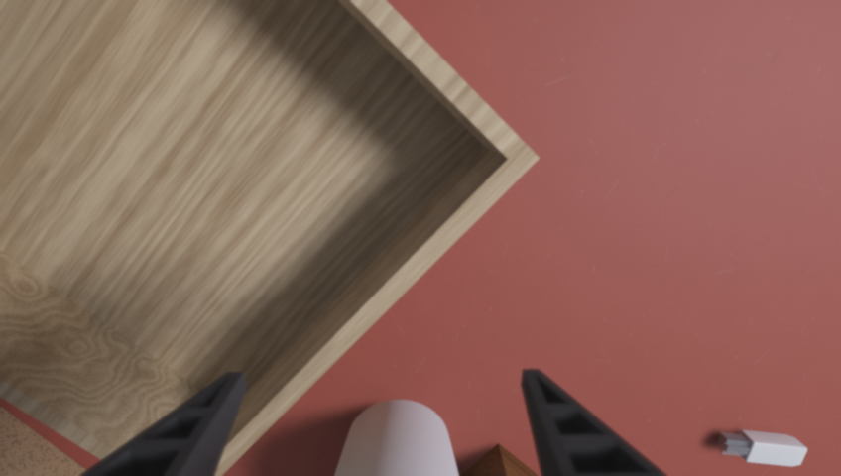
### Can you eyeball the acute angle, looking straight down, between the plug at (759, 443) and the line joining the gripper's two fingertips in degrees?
8

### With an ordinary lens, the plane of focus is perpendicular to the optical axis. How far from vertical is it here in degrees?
73

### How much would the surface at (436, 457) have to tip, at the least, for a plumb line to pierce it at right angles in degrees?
86

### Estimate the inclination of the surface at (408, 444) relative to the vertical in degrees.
4

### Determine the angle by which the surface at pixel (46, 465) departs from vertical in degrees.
0

